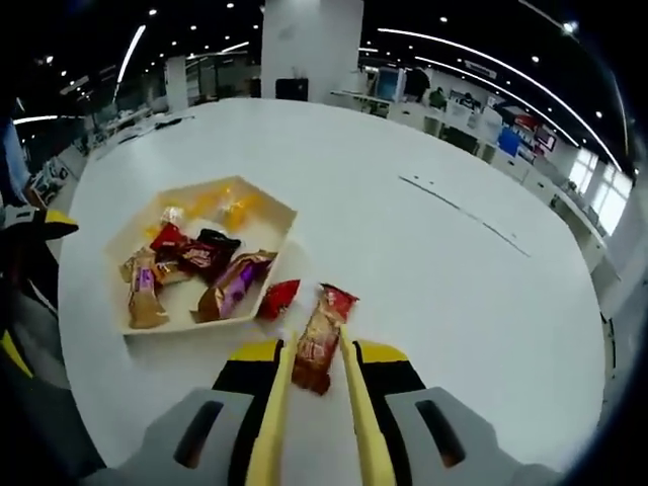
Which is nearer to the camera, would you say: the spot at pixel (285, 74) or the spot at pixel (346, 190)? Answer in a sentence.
Pretty sure it's the spot at pixel (346, 190).
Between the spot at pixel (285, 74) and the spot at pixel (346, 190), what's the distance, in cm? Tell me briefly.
~289.4 centimeters
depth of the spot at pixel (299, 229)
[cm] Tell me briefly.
Estimated at 24.0 centimeters.
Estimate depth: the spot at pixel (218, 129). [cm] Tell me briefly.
Looks like 55.4 centimeters.
